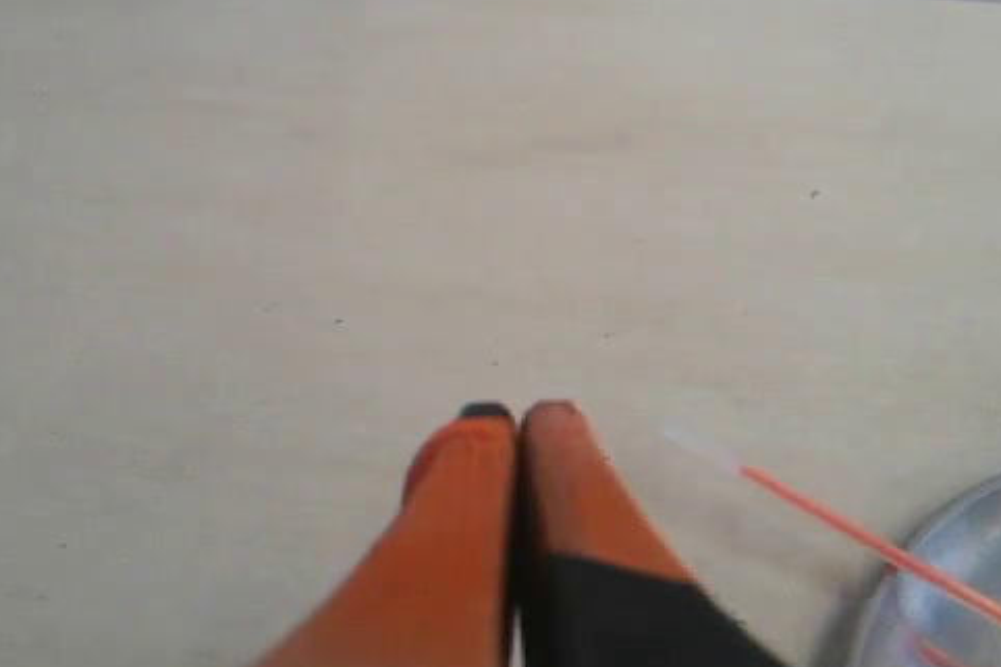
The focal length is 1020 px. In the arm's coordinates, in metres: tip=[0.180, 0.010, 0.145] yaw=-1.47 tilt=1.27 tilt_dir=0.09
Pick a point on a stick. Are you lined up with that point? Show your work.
Stick: pixel (929, 572)
Where the gripper would land if lowered vertically: below the picture
Offset right in the picture ≈ 0.121 m
Offset up in the picture ≈ 0.091 m
Picture right, in the arm's axes = (cos(yaw), sin(yaw)) = (cos(-1.47), sin(-1.47)) = (0.101, -0.995)
Picture up, in the arm's axes = (-sin(yaw), cos(yaw)) = (0.995, 0.101)
Move = offset right · picture right + offset up · picture up = 0.121 · (0.101, -0.995) + 0.091 · (0.995, 0.101) = (0.103, -0.111) m
Target = tip + move = (0.180, 0.010) + (0.103, -0.111) = (0.283, -0.101) m
Distance to move = √(0.103² + (-0.111)²) = 0.151 m
Lined up (within 0.02 m)? 0.151 ≥ 0.02, so no
